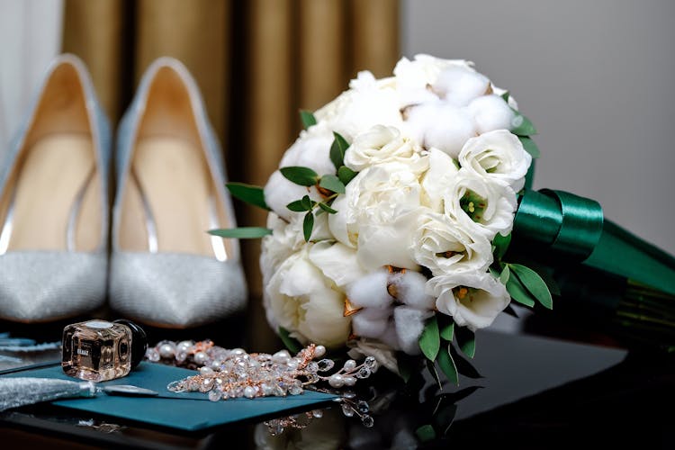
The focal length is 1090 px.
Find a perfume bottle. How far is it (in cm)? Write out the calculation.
Position in the image: (102, 349)
Edge pixels: (63, 355), (147, 342)
Apparent size = sqrt((147 - 63)**2 + (355 - 342)**2) = 85 px
Physical size ~ 3.7 cm
Depth = focal length * physical size / apparent size = 1090 * 3.7 / 85 = 47.4 cm
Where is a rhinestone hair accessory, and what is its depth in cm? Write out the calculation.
Position in the image: (256, 371)
Edge pixels: (148, 358), (369, 374)
Apparent size = sqrt((369 - 148)**2 + (374 - 358)**2) = 222 px
Physical size ~ 10.1 cm
Depth = focal length * physical size / apparent size = 1090 * 10.1 / 222 = 49.6 cm
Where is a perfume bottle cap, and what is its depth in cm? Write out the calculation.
Position in the image: (136, 341)
Edge pixels: (130, 320), (139, 363)
Apparent size = sqrt((139 - 130)**2 + (363 - 320)**2) = 44 px
Physical size ~ 2.0 cm
Depth = focal length * physical size / apparent size = 1090 * 2.0 / 44 = 49.5 cm
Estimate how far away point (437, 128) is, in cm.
50.7
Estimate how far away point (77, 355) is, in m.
0.472
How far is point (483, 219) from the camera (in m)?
0.488
